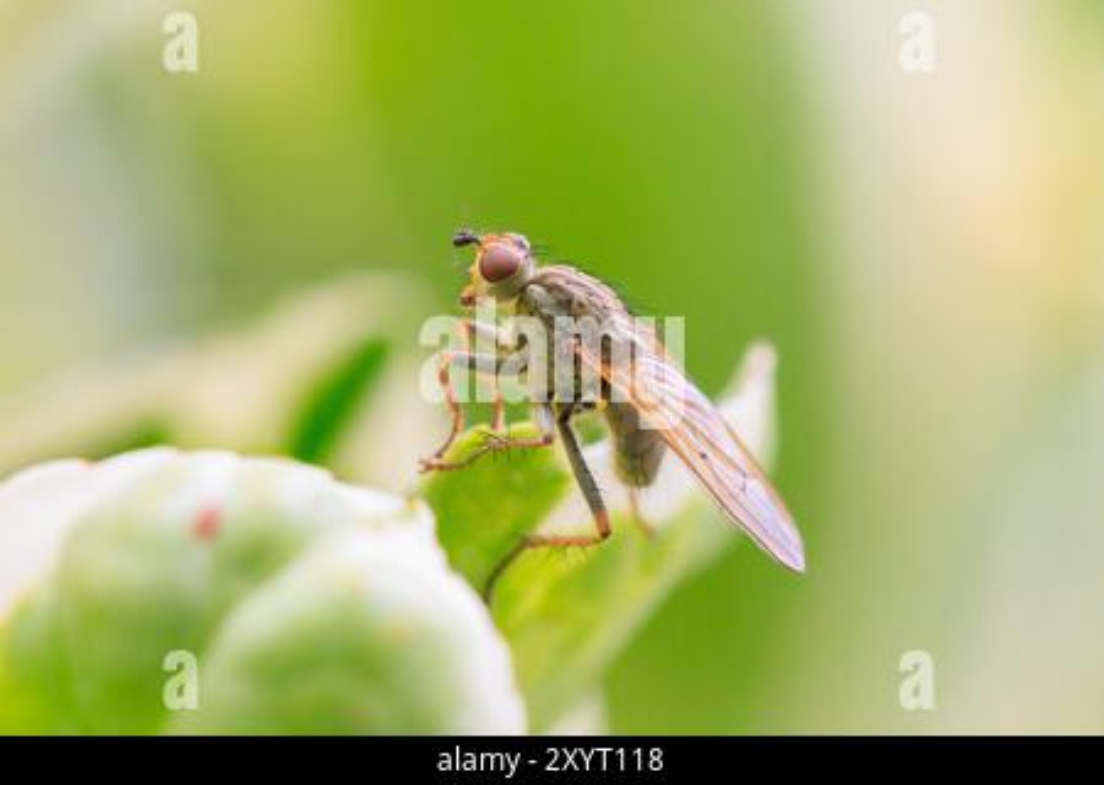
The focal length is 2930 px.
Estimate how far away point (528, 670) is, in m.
0.052
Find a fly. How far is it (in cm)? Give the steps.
Pixel: (619, 398)
Edges: (452, 241), (801, 565)
Apparent size = √((801 - 452)² + (565 - 241)²) = 476 px
Actual size ≈ 1.1 cm
Distance = focal length × actual size / apparent size = 2930 × 1.1 / 476 = 6.8 cm
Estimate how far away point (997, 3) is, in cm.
6.7
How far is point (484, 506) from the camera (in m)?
0.051
